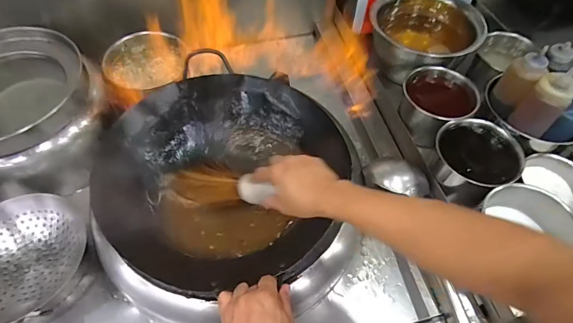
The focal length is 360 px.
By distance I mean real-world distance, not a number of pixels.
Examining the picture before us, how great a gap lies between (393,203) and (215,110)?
0.472 meters

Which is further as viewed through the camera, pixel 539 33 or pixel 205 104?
pixel 539 33

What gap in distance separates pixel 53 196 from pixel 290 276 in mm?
459

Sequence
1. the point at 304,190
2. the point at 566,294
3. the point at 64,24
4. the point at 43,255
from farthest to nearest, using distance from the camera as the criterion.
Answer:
the point at 64,24 → the point at 43,255 → the point at 304,190 → the point at 566,294

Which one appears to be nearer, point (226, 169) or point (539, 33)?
point (226, 169)

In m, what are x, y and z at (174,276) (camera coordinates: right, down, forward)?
(-0.172, 0.177, 0.546)

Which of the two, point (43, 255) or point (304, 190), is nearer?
point (304, 190)

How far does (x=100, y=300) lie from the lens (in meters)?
0.676

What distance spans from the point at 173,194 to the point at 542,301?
0.584 metres

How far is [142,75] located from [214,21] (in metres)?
0.245

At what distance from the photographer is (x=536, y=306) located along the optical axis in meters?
0.299

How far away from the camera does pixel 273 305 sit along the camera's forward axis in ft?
1.432

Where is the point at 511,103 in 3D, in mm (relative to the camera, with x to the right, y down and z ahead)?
(441, -114, 697)

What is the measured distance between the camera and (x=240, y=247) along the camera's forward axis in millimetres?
637

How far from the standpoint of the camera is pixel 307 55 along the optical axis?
0.736 meters

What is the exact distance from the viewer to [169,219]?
655 mm

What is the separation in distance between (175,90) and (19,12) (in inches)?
24.09

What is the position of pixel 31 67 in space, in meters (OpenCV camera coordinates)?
(-0.566, -0.208, 0.789)

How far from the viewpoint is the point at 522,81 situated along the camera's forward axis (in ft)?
2.190

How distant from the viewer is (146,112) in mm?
715

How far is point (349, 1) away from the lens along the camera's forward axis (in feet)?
3.274

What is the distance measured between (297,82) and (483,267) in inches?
21.57

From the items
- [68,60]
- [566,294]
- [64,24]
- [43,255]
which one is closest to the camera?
[566,294]
